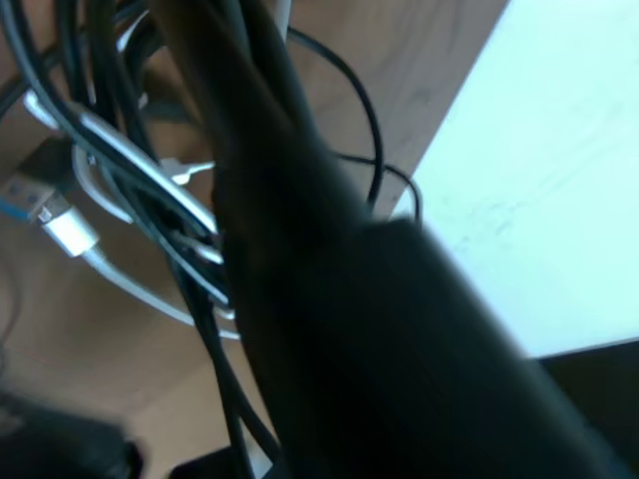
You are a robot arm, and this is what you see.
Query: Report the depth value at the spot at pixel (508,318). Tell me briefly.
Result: Roughly 72.0cm from the viewpoint.
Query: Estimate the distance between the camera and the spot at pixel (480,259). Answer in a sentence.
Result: That's 68.9cm.
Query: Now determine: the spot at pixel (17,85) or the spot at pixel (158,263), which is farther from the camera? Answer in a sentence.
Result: The more distant is the spot at pixel (158,263).
